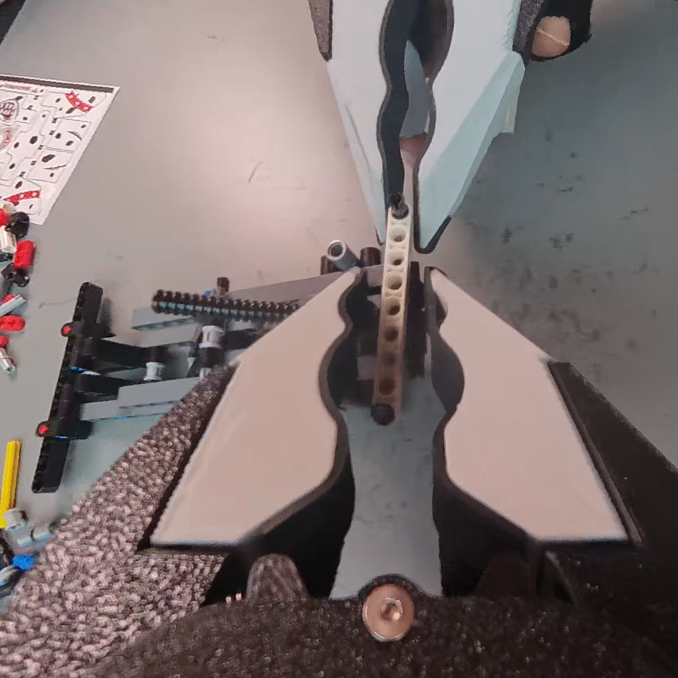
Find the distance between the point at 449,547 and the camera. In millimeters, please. ~168 millimeters.
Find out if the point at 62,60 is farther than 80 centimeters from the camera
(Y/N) N.
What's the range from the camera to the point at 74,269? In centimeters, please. ~28.2 centimeters.
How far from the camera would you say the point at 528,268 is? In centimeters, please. ~19.0 centimeters.
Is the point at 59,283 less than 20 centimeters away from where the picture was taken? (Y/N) N.
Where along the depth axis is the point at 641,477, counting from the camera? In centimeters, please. ~6.6 centimeters.
